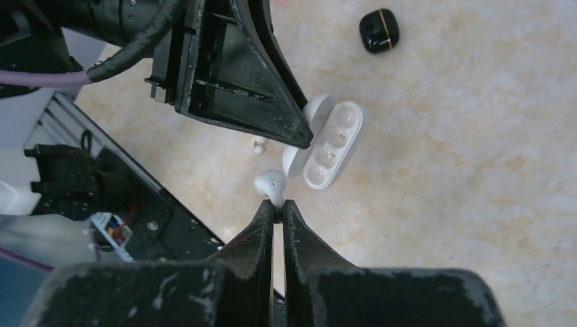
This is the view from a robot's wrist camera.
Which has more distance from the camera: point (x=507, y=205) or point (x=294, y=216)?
point (x=507, y=205)
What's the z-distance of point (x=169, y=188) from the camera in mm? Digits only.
460
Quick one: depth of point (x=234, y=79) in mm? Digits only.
184
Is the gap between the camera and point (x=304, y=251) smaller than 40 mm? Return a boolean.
False
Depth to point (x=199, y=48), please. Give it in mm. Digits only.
167
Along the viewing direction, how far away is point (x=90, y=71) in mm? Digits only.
142
